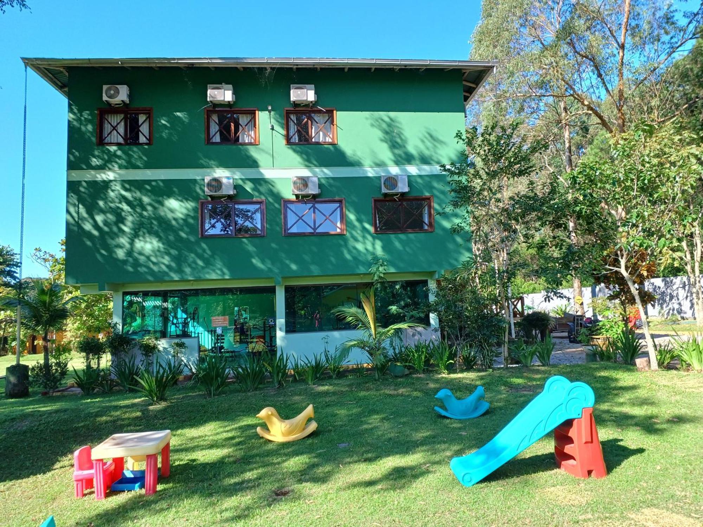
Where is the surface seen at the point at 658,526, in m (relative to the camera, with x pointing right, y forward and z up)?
(2.46, 3.71, -2.11)

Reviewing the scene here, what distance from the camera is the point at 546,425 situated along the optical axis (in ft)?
15.0

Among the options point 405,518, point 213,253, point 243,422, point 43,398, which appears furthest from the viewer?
point 213,253

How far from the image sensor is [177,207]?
13.3 metres

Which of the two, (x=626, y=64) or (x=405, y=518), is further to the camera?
(x=626, y=64)

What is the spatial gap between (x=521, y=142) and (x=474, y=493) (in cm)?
844

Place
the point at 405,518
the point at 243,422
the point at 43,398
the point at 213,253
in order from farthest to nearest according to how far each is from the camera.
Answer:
the point at 213,253
the point at 43,398
the point at 243,422
the point at 405,518

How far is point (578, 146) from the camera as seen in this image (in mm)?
30141

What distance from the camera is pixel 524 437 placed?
4.53 meters

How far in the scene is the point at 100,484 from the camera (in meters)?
4.90

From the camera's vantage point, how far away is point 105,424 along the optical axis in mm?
7852

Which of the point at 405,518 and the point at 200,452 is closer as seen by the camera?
the point at 405,518

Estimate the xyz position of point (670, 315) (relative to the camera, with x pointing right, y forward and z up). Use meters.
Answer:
(18.28, 26.61, -2.99)

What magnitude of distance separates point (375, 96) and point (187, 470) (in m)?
12.0

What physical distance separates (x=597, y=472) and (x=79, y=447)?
23.0ft

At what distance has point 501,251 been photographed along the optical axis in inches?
461

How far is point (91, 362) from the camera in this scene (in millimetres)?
13797

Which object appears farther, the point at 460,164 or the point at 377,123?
the point at 377,123

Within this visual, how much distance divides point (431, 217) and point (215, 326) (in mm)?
7349

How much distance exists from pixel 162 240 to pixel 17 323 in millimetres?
3997

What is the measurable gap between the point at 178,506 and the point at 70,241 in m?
10.7

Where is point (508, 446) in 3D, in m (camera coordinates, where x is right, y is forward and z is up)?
(1.54, 4.54, -1.79)

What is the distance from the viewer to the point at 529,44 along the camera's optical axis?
19406mm
